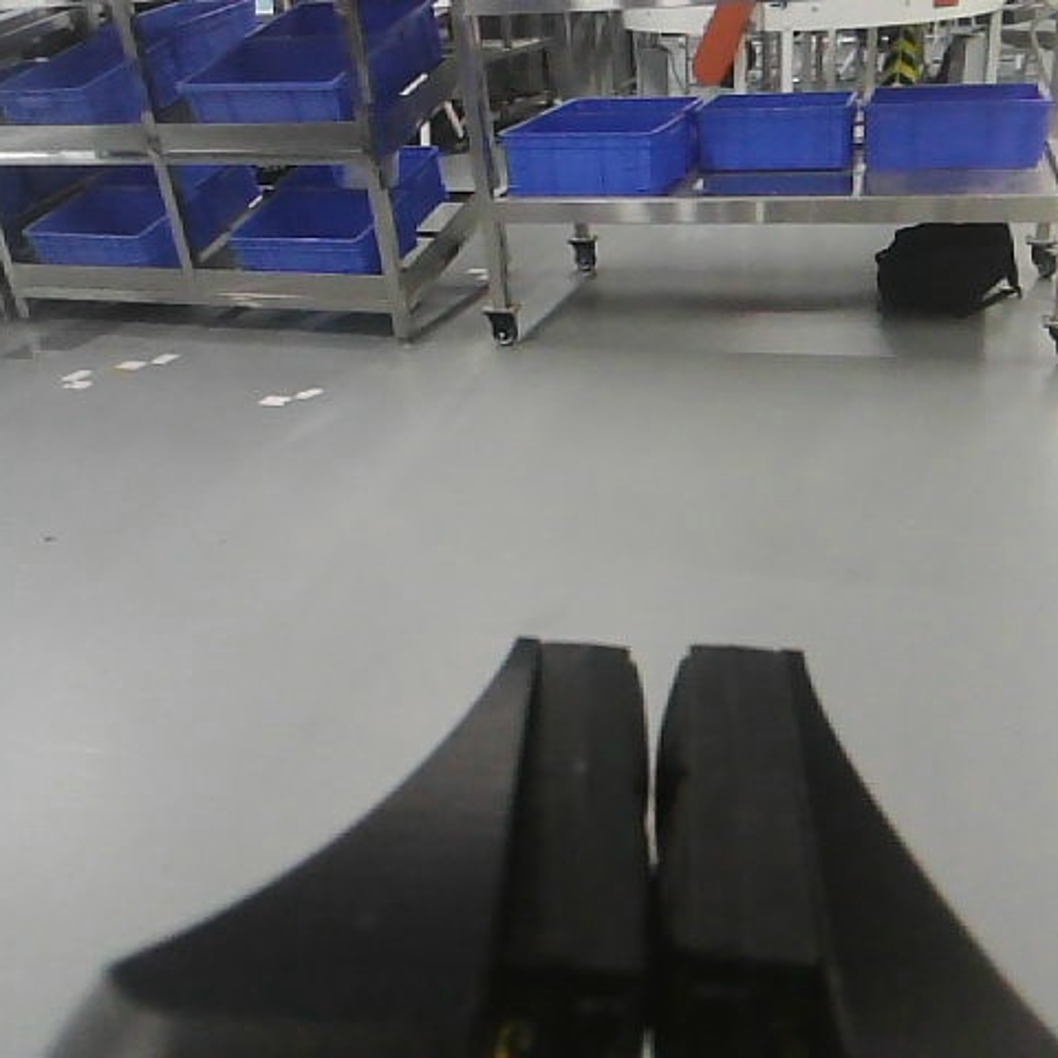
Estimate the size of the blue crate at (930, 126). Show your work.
Real size ≈ 41.6 cm
Edge pixels: (867, 126), (1045, 126)
Size in the image = 1045 - 867 = 178 px
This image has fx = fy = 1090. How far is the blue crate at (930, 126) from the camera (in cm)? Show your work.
Distance = focal length · real size / size in the image = 1090 · 41.6 / 178 = 254.7 cm
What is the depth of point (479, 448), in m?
2.278
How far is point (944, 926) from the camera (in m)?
0.080
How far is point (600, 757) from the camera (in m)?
0.099
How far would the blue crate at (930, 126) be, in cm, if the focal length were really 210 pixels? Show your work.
Distance = focal length · real size / size in the image = 210 · 41.6 / 178 = 49.1 cm
